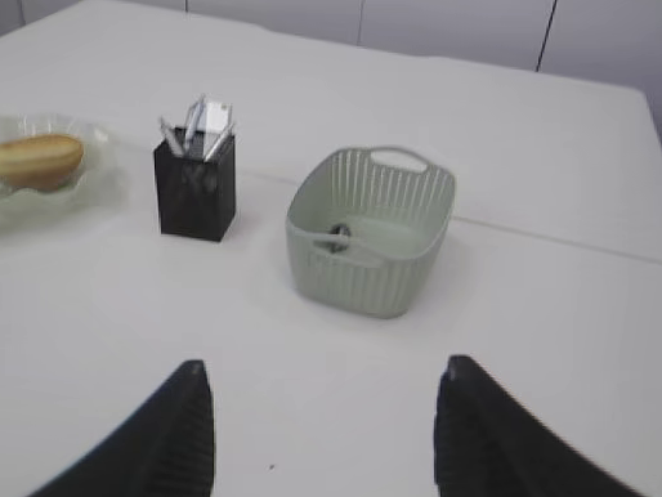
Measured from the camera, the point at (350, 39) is 55.1 in away.
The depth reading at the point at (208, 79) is 44.2 in.
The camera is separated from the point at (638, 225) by 32.3 in.
